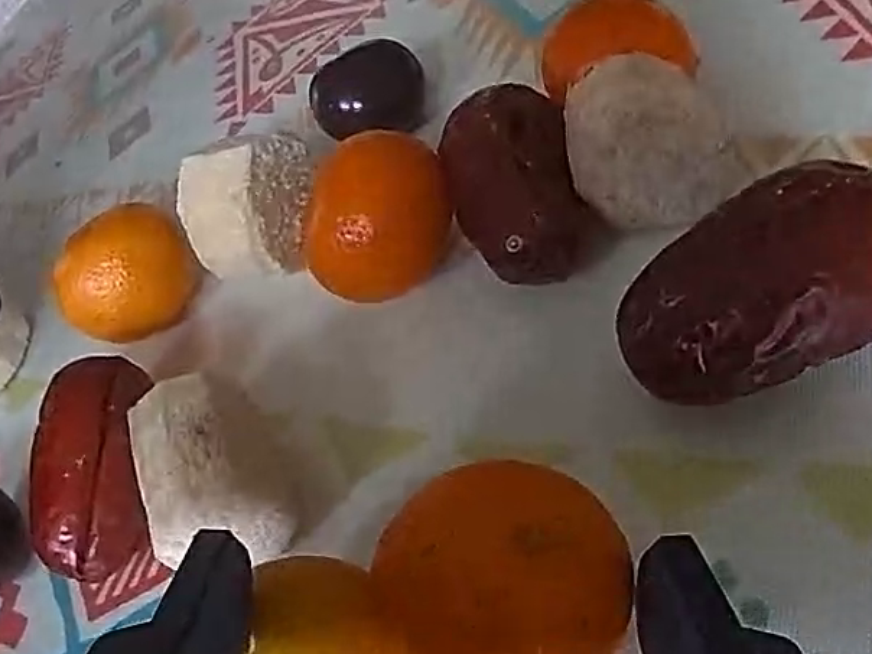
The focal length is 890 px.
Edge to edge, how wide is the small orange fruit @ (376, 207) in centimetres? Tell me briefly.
Around 2.7 cm across.
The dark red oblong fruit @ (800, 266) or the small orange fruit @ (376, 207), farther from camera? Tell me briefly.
The small orange fruit is further away.
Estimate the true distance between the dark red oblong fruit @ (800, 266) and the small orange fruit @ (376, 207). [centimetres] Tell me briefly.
Looks like 8.0 cm.
